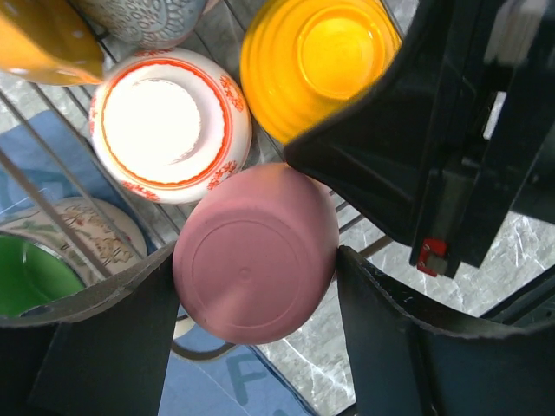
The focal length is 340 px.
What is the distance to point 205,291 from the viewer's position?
0.12 meters

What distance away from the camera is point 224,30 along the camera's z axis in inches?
10.47

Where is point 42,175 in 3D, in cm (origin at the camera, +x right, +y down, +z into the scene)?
(-18.4, -2.7, 26.4)

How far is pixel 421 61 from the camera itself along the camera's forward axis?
0.10 metres

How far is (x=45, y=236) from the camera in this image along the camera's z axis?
18.1 centimetres

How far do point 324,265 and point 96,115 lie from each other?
176 mm

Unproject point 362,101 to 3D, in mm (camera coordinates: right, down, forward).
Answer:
(30, -38, 117)

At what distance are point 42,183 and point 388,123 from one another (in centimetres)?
27.1

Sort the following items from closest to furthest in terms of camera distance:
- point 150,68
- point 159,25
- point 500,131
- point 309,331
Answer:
point 500,131 < point 159,25 < point 150,68 < point 309,331

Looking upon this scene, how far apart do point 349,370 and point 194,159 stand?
26.3 cm

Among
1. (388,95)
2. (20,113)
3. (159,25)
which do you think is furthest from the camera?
(20,113)

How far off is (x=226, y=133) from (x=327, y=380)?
0.868 ft

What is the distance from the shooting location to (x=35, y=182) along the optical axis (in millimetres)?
267

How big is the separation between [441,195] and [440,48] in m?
0.04

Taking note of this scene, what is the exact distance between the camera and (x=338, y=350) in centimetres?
33.3

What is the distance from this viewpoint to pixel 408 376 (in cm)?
6.7

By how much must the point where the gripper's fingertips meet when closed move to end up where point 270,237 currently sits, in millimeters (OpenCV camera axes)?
(4, -9, -38)

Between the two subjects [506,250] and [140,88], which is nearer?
[140,88]

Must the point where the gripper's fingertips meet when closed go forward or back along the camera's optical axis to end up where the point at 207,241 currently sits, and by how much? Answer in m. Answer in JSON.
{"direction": "back", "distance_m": 0.035}

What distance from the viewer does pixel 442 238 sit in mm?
113

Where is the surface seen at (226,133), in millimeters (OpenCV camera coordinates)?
(-32, -49, 220)

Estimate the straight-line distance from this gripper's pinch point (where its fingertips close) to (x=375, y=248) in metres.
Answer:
0.08

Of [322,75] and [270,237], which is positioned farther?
[322,75]

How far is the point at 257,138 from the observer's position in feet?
0.93

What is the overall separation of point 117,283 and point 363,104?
9.7 centimetres

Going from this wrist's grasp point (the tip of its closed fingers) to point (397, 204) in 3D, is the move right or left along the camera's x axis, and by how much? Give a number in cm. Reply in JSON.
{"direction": "right", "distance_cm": 5.4}

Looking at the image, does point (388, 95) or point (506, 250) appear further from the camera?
point (506, 250)
